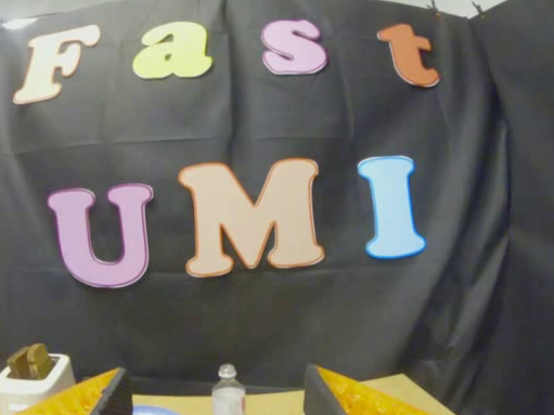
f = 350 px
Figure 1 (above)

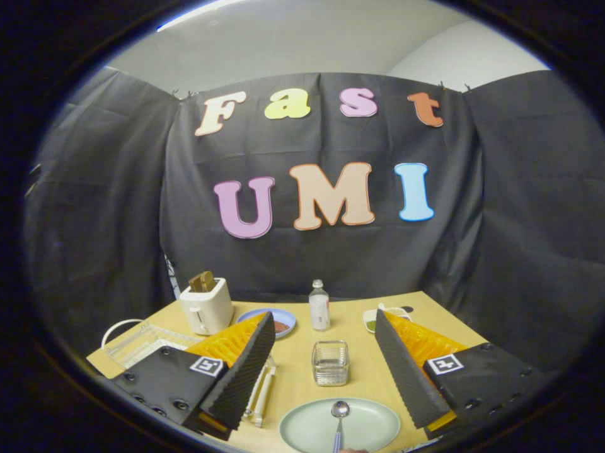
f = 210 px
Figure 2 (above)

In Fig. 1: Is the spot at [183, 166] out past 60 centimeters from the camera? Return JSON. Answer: {"result": true}
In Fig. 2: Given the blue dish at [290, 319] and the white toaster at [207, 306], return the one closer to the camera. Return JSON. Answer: {"result": "white toaster"}
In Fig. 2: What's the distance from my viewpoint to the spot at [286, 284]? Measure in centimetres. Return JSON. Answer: {"result_cm": 91.1}
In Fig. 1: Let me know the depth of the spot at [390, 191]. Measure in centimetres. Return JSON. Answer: {"result_cm": 93.6}
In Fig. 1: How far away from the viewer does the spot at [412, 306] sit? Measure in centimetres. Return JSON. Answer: {"result_cm": 87.9}
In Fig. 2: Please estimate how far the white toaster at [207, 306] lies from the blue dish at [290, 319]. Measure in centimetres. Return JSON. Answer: {"result_cm": 28.2}
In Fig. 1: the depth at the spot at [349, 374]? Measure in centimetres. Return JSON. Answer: {"result_cm": 84.9}
